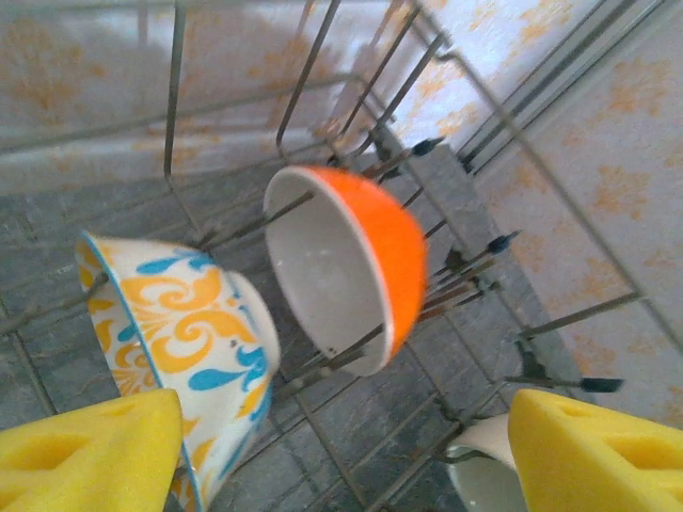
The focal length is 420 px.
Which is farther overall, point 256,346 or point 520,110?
point 520,110

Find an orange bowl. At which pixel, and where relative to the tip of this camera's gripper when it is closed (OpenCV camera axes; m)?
[368,256], offset (0.009, -0.034, 0.080)

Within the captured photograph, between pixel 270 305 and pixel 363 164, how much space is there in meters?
0.176

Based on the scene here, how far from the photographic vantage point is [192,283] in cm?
14.6

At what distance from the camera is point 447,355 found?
0.351 metres

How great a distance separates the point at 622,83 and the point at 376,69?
0.780 ft

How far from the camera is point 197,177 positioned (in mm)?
330

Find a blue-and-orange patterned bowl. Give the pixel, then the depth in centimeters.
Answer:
(181,320), 13.4 centimeters

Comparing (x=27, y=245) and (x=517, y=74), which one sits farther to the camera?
(x=517, y=74)

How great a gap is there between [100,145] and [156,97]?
5.2cm

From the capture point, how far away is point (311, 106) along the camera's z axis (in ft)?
1.057

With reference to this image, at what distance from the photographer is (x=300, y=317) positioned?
0.268 metres

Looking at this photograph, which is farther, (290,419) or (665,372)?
(665,372)

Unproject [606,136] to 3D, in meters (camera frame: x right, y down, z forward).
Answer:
(0.251, -0.112, 0.398)

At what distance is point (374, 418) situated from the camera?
0.302 meters

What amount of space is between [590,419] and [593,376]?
1.521ft

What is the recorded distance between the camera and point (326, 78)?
0.994ft

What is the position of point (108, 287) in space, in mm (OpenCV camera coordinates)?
(-113, 17, 198)

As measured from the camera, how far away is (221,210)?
0.324 meters
